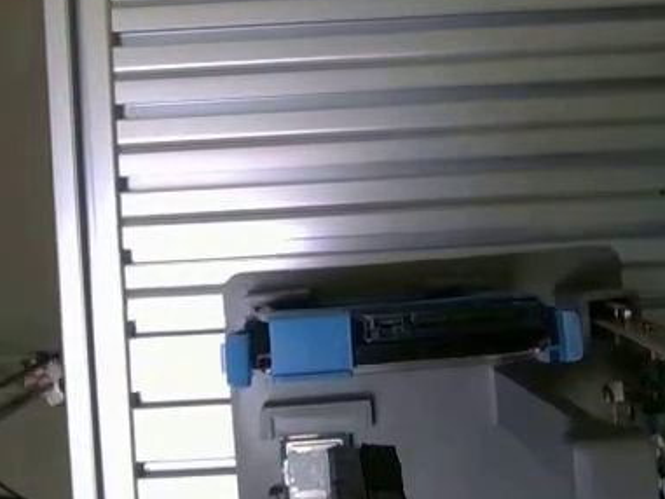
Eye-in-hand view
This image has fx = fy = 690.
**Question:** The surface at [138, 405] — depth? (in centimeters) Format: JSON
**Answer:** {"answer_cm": 37.9}

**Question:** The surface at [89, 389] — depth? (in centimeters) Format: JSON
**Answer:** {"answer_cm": 37.6}

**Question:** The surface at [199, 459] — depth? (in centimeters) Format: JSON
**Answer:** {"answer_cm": 37.8}

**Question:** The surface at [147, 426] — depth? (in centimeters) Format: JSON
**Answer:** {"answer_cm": 37.8}

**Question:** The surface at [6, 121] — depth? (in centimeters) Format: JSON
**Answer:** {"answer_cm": 117.2}

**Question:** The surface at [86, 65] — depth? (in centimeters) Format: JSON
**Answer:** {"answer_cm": 37.8}

